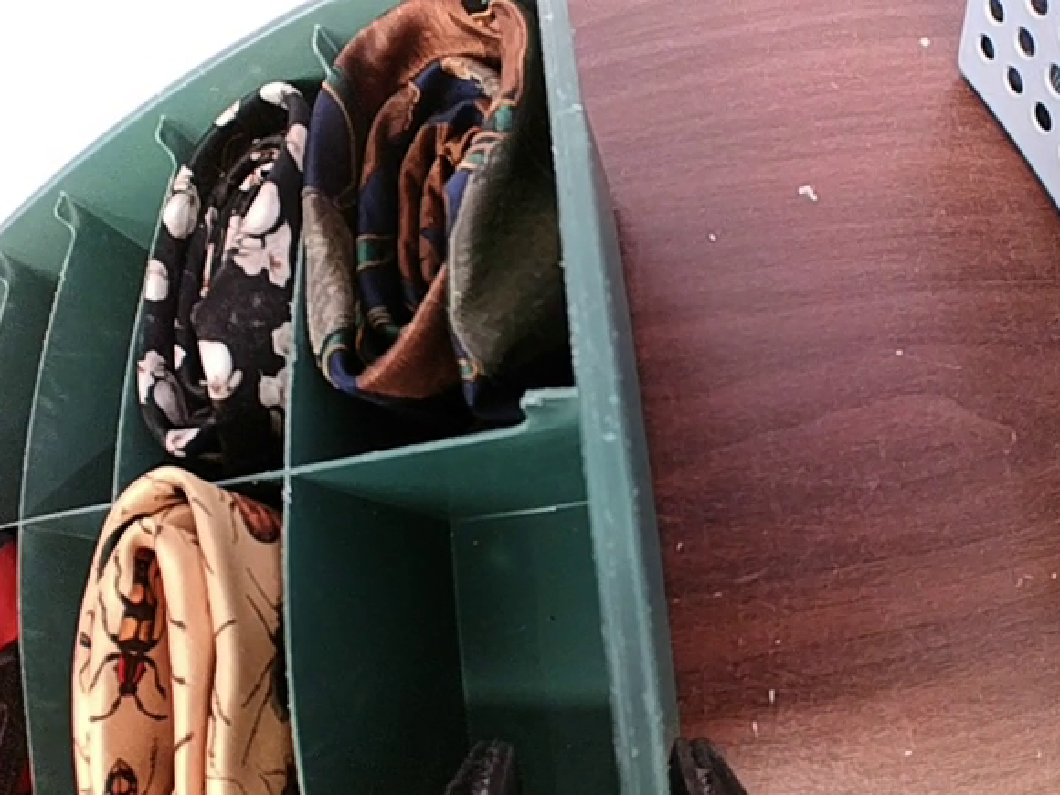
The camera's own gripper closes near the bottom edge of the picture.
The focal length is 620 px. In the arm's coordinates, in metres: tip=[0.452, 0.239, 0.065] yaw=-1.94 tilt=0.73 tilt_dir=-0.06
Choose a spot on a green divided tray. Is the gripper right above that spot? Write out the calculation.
Green divided tray: at (476, 589)
Going straight down, the gripper lands at: (651, 715)
Error right in the picture ≈ -0.045 m
Error up in the picture ≈ 0.032 m
Picture right, in the arm's axes = (cos(yaw), sin(yaw)) = (cos(-1.94), sin(-1.94)) = (-0.361, -0.933)
Picture up, in the arm's axes = (-sin(yaw), cos(yaw)) = (0.933, -0.361)
Move = error right × picture right + error up × picture up = -0.045 × (-0.361, -0.933) + 0.032 × (0.933, -0.361) = (0.046, 0.030) m
Goal = tip + move = (0.452, 0.239) + (0.046, 0.030) = (0.498, 0.269) m
Distance to move = √(0.046² + 0.030²) = 0.055 m
Lined up (within 0.02 m)? 0.055 ≥ 0.02, so no
